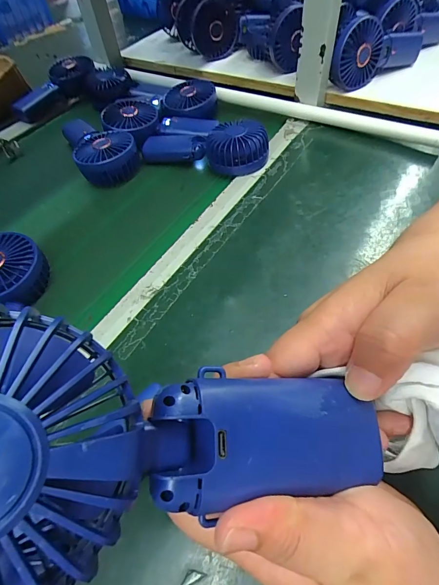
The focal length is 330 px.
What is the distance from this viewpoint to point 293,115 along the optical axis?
0.52m

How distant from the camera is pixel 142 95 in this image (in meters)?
0.58

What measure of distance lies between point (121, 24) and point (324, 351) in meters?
1.16

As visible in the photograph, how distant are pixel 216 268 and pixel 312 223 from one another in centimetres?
13.1

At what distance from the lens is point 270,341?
0.31m

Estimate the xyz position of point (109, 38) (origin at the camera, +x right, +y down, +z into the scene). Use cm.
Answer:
(-20.7, -48.0, 62.5)

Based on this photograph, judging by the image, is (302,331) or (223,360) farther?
(223,360)

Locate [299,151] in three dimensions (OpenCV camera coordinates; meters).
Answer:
(0.113, -0.199, 0.468)

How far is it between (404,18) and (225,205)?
449mm

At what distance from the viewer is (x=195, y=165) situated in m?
0.49

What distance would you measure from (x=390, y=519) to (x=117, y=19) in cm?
125.8

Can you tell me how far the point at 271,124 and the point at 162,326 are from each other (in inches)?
16.78

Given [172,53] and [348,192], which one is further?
[172,53]

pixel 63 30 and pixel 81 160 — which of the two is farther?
pixel 63 30

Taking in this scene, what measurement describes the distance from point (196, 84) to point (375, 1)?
306 millimetres

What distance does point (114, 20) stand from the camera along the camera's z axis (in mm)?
965

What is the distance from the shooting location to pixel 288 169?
450 millimetres

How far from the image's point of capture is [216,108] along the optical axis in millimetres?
544

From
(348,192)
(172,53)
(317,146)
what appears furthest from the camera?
(172,53)

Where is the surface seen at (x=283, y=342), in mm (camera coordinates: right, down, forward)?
(30, 24, 154)

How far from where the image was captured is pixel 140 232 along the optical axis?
41.9 cm

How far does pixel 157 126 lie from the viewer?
1.655ft

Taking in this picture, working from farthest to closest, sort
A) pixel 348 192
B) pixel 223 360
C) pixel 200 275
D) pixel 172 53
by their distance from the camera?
pixel 172 53 > pixel 348 192 > pixel 200 275 > pixel 223 360
